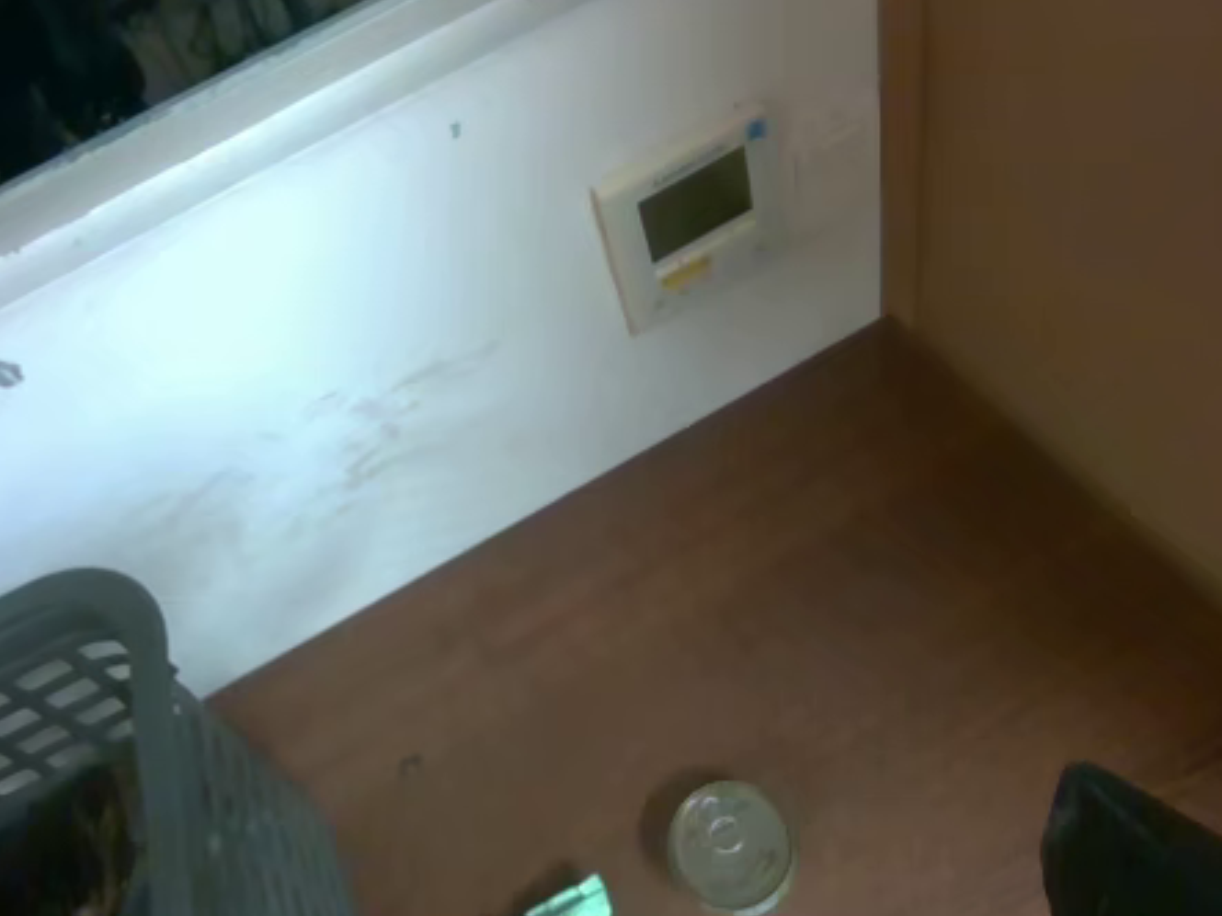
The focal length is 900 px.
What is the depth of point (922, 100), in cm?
58.9
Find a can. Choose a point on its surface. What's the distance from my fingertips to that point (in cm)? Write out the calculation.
Where the fingertips would meet: at (591, 808), depth ≈ 9.5 cm
Can: at (732, 851), depth ≈ 53.3 cm
Ahead = object depth - fingertip depth = 53.3 - 9.5 = 43.8 cm
Right of the fingertips ≈ 8.3 cm
Down from the fingertips ≈ 18.7 cm
Distance = √(ahead² + right² + down²) = √(43.8² + 8.3² + 18.7²) = 48.3 cm
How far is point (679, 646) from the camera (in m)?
0.65
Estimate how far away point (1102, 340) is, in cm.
55.6
